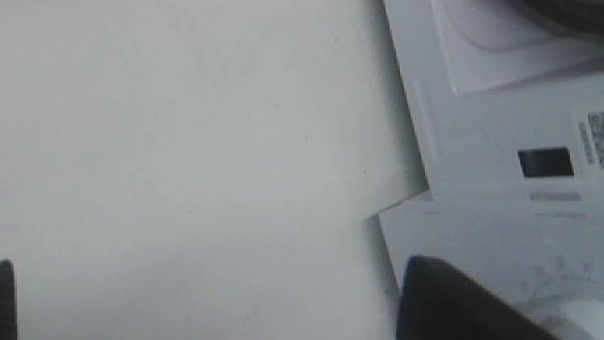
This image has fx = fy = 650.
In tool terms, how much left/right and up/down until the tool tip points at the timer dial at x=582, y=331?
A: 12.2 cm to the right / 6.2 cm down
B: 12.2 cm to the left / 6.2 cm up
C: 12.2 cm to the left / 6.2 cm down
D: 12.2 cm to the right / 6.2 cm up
A
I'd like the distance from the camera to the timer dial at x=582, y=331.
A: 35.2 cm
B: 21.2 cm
B
